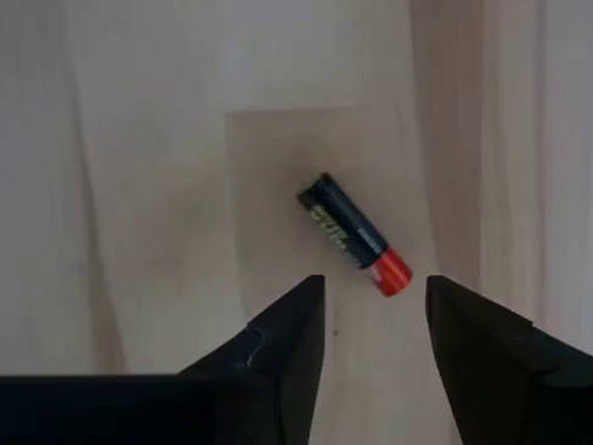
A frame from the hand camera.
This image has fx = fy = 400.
the battery physical width: 13 mm.
the battery longest visible dimension: 47 mm.
